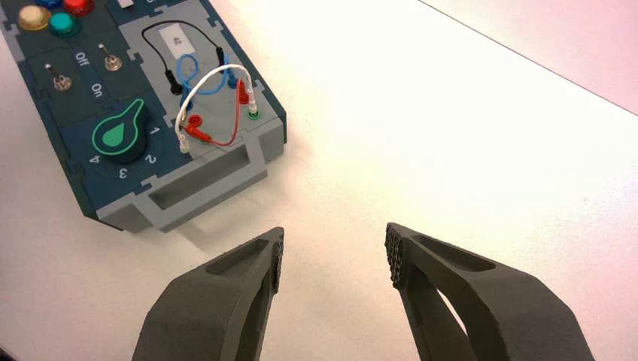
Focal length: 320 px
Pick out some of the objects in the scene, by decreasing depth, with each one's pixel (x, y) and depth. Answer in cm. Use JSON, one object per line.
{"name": "black cable", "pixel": [176, 88], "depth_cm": 34.4}
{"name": "gray control panel box", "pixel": [74, 83], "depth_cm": 34.2}
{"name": "white cable", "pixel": [184, 147], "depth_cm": 29.8}

